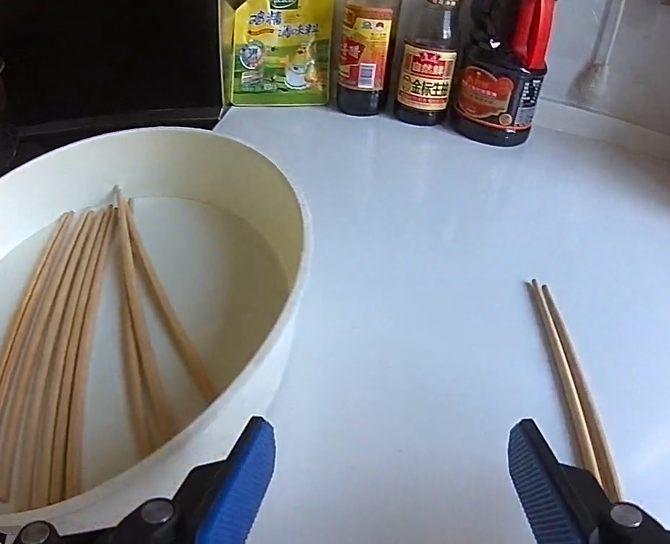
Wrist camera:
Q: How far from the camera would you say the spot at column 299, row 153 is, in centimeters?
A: Around 44.4 centimeters.
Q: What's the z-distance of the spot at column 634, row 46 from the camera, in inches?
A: It's about 17.7 inches away.
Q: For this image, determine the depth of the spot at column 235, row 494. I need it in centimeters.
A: 8.6 centimeters.
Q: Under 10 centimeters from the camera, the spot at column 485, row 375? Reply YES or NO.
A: NO
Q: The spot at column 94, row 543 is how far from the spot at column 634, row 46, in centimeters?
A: About 69.4 centimeters, straight-line.
